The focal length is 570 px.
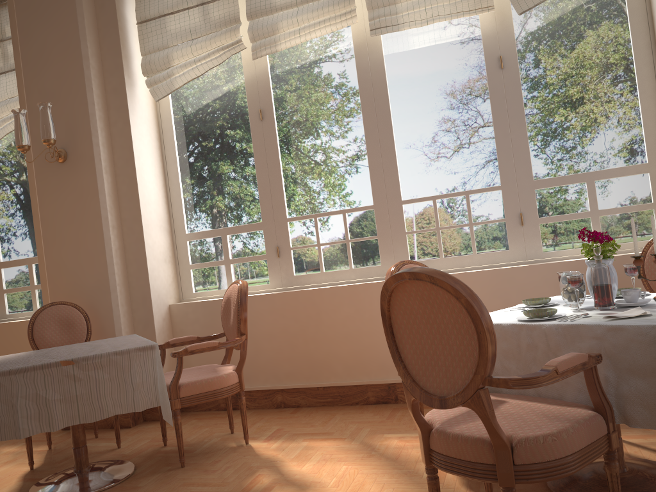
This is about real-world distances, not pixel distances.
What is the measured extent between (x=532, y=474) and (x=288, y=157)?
2.93m

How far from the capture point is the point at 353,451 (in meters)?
2.89

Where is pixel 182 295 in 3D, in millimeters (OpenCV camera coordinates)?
(-1113, 322, 4340)

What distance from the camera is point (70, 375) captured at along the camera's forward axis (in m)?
2.61

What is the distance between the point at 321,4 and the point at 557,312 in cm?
259

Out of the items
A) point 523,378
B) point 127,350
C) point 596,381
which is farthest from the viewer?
point 127,350

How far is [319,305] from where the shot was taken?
3.83 metres

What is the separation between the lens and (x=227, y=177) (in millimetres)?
4203

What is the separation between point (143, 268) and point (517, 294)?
2529 millimetres

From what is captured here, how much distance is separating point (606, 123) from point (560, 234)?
71 cm

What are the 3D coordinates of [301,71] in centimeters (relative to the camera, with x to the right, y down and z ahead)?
(-19, -128, 400)

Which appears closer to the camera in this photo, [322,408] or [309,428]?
[309,428]

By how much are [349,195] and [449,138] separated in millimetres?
765

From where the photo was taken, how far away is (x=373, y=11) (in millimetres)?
3650

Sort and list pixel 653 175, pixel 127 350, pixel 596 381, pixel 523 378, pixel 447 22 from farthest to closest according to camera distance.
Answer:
pixel 447 22, pixel 653 175, pixel 127 350, pixel 596 381, pixel 523 378

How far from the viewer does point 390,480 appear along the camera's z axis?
2458mm

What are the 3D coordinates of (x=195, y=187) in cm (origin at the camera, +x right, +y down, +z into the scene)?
(-100, -49, 429)

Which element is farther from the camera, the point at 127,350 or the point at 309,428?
the point at 309,428

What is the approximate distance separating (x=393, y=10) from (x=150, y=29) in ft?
5.84

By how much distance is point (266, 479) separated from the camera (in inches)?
104

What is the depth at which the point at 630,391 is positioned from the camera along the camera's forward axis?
170 centimetres

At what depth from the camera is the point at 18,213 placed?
4823 millimetres

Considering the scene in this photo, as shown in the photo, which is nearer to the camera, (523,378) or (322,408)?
(523,378)
